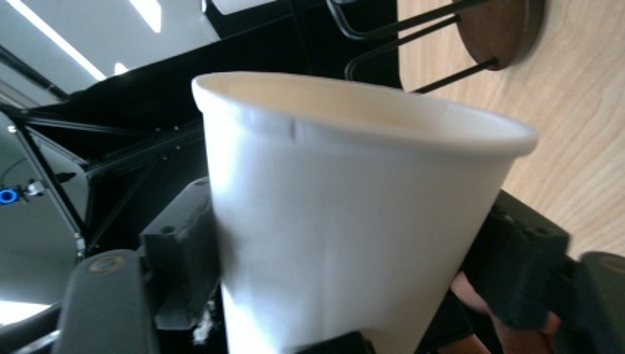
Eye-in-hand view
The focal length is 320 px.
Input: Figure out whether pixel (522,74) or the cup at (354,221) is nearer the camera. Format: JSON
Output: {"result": "cup at (354,221)"}
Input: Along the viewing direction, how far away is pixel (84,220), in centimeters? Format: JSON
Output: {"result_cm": 158.5}
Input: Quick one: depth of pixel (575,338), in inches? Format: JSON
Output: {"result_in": 2.4}
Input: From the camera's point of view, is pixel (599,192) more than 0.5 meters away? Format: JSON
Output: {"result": false}
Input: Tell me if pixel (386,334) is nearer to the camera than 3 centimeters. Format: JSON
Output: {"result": false}
